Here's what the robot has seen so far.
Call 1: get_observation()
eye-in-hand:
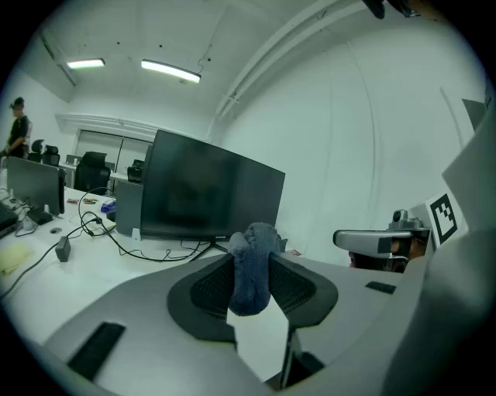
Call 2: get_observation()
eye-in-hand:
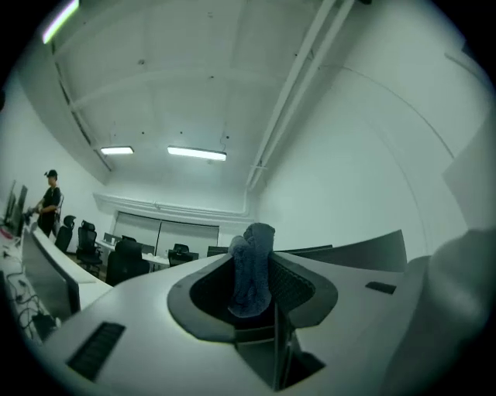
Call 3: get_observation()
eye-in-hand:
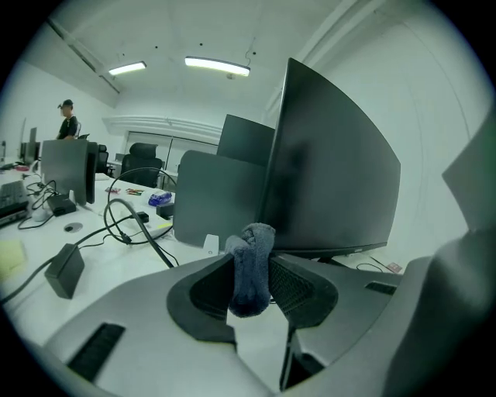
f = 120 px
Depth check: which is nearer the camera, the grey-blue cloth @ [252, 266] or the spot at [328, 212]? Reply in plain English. the grey-blue cloth @ [252, 266]
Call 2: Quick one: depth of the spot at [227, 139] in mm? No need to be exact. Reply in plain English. It's about 2383 mm away.
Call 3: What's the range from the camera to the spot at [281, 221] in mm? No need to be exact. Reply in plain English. The camera is 164 mm from the spot at [281, 221].
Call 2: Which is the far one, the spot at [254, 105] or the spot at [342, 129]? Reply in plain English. The spot at [254, 105].
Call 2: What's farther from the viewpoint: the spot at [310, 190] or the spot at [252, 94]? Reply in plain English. The spot at [252, 94].
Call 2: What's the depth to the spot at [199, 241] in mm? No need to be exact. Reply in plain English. It's roughly 2897 mm from the lens.
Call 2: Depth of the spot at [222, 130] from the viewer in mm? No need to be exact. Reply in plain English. Somewhere near 2186 mm.
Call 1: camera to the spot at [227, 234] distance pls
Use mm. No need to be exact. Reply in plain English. I'd estimate 485 mm.
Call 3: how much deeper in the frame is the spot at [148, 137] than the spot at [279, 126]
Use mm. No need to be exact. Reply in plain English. Something like 2404 mm.
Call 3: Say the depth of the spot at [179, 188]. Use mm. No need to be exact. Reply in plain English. 250 mm, roughly.
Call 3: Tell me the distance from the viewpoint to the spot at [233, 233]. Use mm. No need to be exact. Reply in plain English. 290 mm.
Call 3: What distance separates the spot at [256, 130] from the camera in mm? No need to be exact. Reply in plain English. It's roughly 422 mm from the lens.
